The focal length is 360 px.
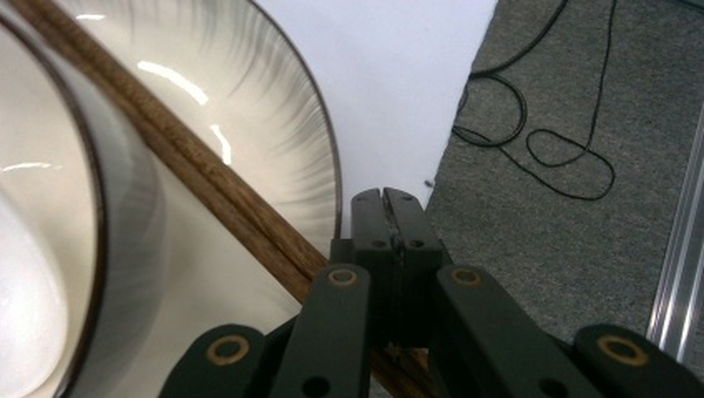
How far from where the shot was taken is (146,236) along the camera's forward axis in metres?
0.083

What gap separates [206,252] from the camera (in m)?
0.127

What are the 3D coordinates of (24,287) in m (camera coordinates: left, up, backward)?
(0.089, -0.024, -0.098)

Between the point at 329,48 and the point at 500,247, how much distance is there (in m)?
0.733

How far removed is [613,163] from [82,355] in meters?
0.990

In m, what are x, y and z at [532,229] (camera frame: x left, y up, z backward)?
(-0.398, -0.065, -0.786)

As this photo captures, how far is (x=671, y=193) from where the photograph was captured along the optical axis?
2.637 feet

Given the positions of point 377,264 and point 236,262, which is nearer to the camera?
point 377,264

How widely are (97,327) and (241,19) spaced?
0.104m

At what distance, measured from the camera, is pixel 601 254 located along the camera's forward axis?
2.570ft

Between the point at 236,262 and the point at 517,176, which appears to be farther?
the point at 517,176

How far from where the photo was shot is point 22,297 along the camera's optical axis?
0.098 metres

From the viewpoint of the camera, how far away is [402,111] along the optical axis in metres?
0.147

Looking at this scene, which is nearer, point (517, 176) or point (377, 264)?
point (377, 264)

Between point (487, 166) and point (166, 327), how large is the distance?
780 mm

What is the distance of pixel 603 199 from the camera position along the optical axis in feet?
2.619

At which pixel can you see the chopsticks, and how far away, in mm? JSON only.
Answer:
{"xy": [208, 174], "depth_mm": 115}

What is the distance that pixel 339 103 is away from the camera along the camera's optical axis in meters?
0.146
